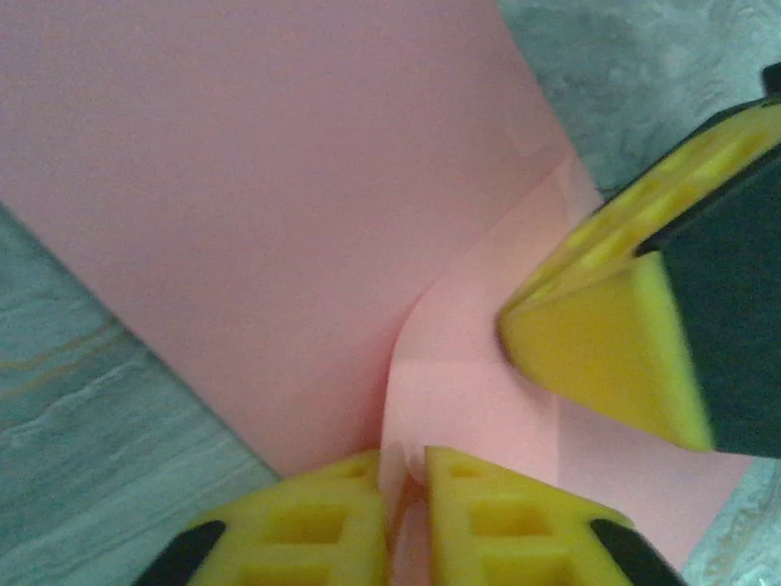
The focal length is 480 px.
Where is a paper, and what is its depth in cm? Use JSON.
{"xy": [259, 176], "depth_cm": 8.3}
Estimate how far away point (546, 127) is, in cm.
11.3
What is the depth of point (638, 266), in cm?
7.1
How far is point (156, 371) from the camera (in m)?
0.076
